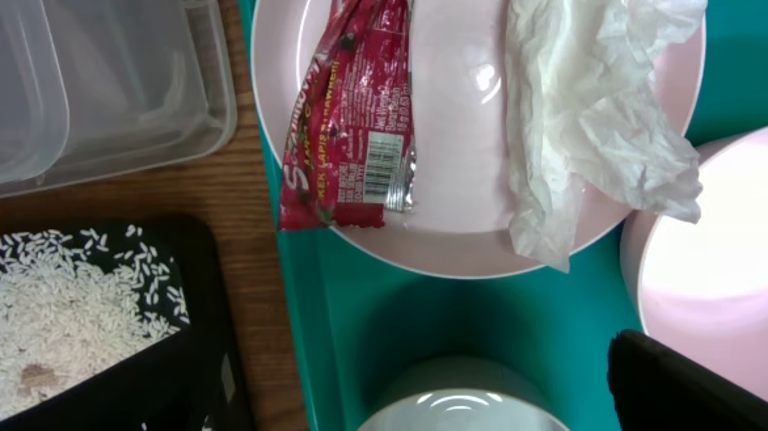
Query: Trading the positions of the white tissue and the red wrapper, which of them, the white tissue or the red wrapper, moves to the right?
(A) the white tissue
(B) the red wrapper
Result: (B) the red wrapper
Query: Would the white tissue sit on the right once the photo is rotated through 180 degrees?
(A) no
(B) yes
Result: (A) no
